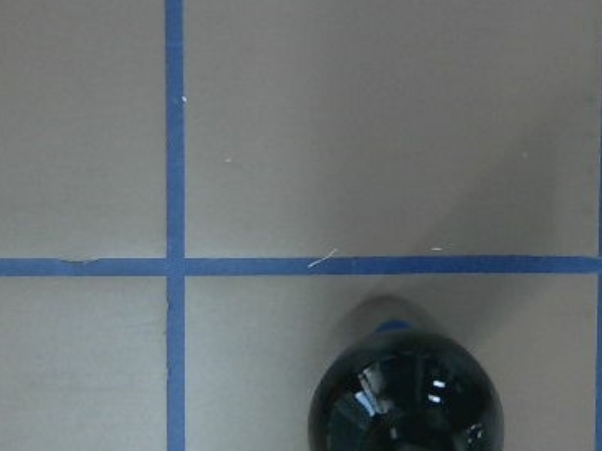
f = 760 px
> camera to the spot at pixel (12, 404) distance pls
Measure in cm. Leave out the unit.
43.7
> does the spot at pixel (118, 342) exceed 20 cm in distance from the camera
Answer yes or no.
yes
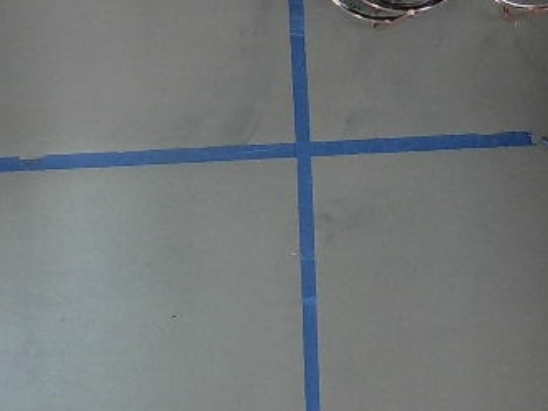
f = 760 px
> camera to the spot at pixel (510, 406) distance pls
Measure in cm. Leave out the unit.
53.9
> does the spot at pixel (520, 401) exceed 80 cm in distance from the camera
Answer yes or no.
no
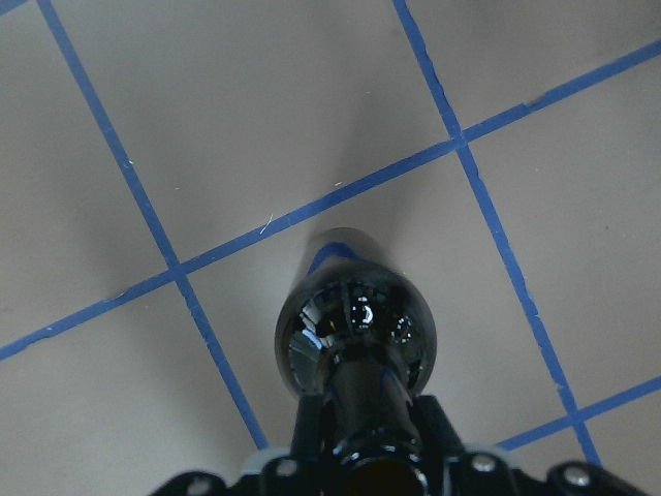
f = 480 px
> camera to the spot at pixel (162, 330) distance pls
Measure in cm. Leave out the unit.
38.5
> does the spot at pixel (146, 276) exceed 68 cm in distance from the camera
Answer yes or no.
no
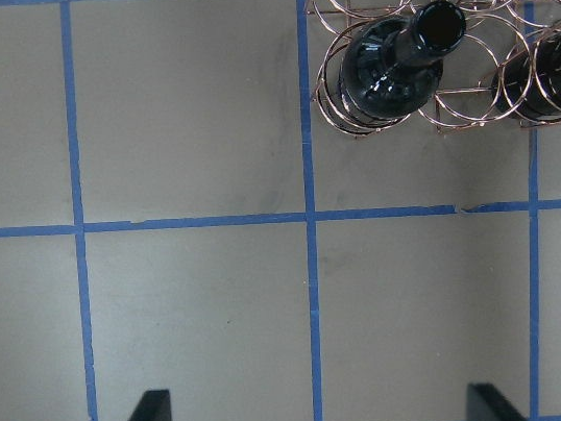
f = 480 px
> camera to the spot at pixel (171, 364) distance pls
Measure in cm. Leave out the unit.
51.8
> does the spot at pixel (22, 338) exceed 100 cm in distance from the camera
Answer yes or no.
no
